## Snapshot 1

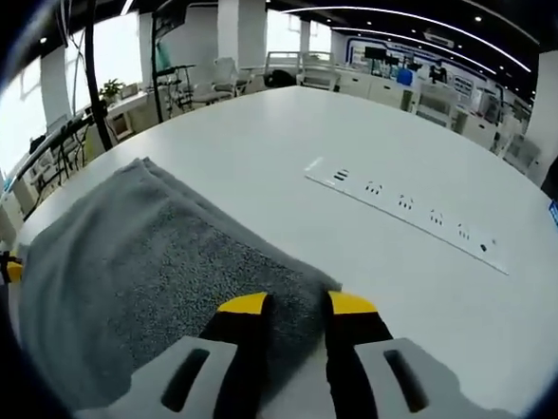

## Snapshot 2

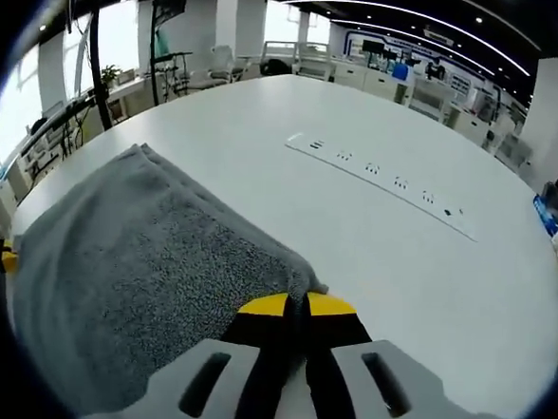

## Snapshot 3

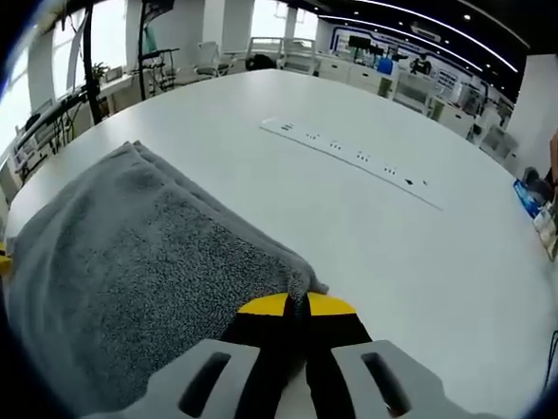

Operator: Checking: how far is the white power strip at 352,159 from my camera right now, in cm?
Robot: It's about 25.1 centimetres away.
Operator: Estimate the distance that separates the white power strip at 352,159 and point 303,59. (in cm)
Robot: approx 263.9 centimetres
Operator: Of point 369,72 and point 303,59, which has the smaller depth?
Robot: Point 369,72 is in front.
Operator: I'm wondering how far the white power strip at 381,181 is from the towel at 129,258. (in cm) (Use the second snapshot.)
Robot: Roughly 27.4 centimetres in a straight line.
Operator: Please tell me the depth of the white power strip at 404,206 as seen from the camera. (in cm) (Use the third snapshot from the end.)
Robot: I'd say 19.3 centimetres.
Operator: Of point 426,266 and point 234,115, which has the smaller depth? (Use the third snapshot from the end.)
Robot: Point 426,266 is nearer.
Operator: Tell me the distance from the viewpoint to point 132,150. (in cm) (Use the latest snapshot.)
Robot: 22.5 centimetres.
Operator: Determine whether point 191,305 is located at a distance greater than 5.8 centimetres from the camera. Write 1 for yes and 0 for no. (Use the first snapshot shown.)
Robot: 1
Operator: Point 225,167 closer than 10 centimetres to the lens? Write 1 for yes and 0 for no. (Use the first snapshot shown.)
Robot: 0
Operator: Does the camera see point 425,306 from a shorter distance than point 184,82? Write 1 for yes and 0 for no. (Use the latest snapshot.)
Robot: 1
